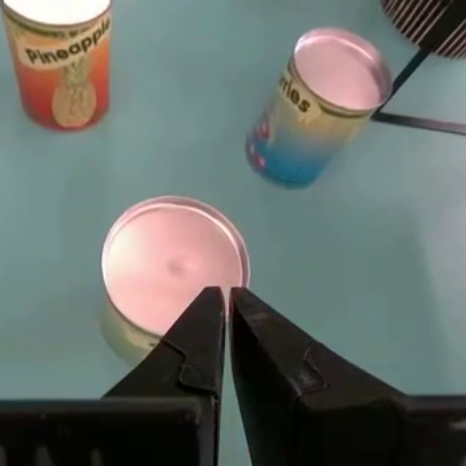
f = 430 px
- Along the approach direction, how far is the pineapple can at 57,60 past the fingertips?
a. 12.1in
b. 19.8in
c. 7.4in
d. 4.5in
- c
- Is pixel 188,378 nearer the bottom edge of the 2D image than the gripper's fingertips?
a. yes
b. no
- a
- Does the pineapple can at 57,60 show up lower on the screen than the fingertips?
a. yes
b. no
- b
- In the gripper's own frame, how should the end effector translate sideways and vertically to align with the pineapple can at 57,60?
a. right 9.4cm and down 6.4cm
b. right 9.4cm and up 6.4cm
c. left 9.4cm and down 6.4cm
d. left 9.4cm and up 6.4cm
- d
